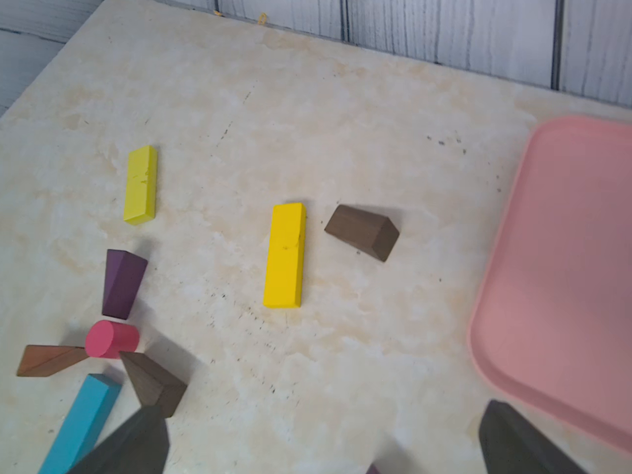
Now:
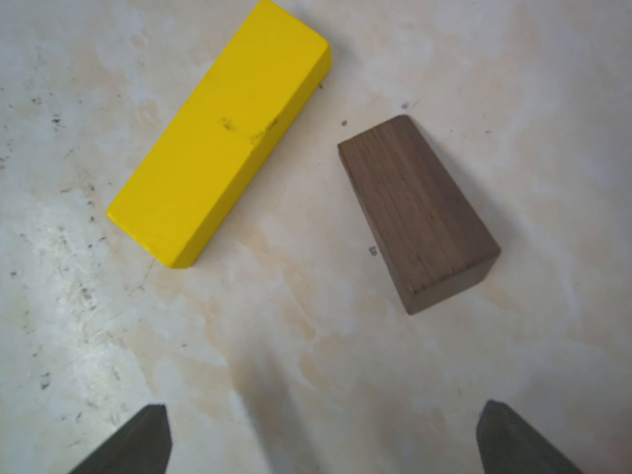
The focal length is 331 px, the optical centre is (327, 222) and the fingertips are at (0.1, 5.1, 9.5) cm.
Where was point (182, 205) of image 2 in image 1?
[287, 281]
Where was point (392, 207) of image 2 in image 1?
[352, 231]
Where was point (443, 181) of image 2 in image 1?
[362, 213]
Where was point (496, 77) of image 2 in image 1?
[360, 172]
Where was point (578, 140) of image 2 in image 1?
[398, 169]
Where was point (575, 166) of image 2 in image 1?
[403, 177]
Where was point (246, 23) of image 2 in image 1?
[273, 216]
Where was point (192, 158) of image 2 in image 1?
[281, 265]
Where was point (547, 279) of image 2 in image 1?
[420, 216]
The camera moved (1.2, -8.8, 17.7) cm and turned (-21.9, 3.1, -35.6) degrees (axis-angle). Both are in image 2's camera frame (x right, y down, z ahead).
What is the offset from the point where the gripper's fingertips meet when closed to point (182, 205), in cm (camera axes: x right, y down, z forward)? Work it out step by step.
In image 1: (287, 281)
Lens distortion: small, but non-square pixels can throw off triangulation
Estimated depth: about 11.7 cm
Right of the camera = (x - centre x) * depth / focal length = (182 - 327) * 11.7 / 331 = -5.1 cm
Down from the camera = (y - centre y) * depth / focal length = (205 - 222) * 11.7 / 331 = -0.6 cm
Offset = (right, down, depth) - fingertips = (-5.1, -0.6, 11.7) - (0.1, 5.1, 9.5) = (-5.2, -5.7, 2.2) cm
Between the fingers? no
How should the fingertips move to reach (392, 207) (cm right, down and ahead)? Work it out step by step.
In image 1: (352, 231)
Lens distortion: small
Without the rotation = (352, 231) rotated by (21.9, -3.1, 35.6) degrees = (365, 117)
Disparity in y = 117 - 207 = -90 px
Pixels from centre = 117 - 222 = -105 px
Depth = (focal length * move down - pixels from centre * move ahead) / disparity = (331 * (-8.8) - (-105) * 17.7) / (-90) = (-2912.8 - (-1858.5)) / (-90) = -1054.3 / (-90) = 11.7 cm
Right of the camera = (x - centre x) * depth / focal length = (392 - 327) * 11.7 / 331 = 2.3 cm
Down from the camera = (y - centre y) * depth / focal length = (207 - 222) * 11.7 / 331 = -0.5 cm
Offset = (right, down, depth) - fingertips = (2.3, -0.5, 11.7) - (0.1, 5.1, 9.5) = (2.2, -5.6, 2.2) cm
Between the fingers? no
